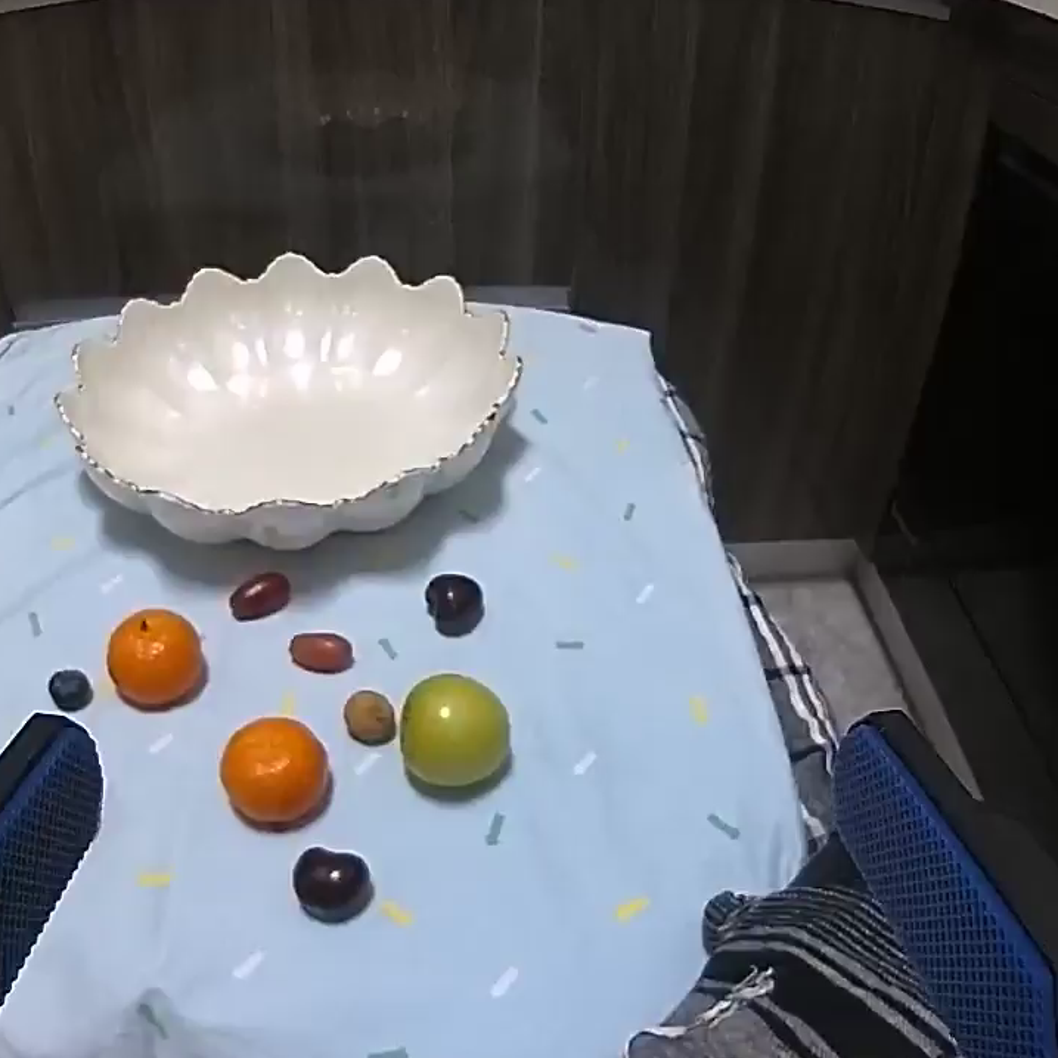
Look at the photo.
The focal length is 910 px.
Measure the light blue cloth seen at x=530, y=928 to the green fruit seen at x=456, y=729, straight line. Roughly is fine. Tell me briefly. Just about 9 cm.
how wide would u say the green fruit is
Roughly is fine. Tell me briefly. Maybe 4 cm.
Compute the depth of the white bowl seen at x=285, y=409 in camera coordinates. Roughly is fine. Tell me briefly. About 62 cm from the camera.
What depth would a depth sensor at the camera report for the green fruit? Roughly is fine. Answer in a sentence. It's about 36 cm away.
